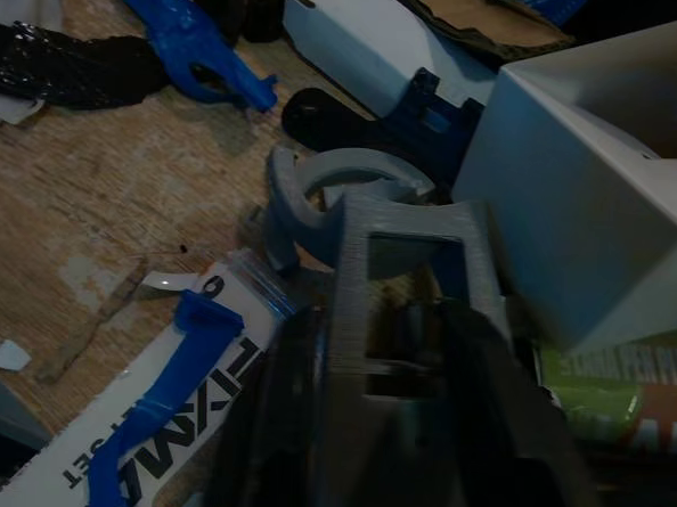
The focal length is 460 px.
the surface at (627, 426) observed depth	13.0 cm
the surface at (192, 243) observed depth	16.7 cm
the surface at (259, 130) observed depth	20.1 cm
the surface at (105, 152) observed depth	18.3 cm
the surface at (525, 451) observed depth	6.1 cm
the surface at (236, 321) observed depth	13.9 cm
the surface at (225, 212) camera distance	17.7 cm
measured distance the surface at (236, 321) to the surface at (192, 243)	4.3 cm
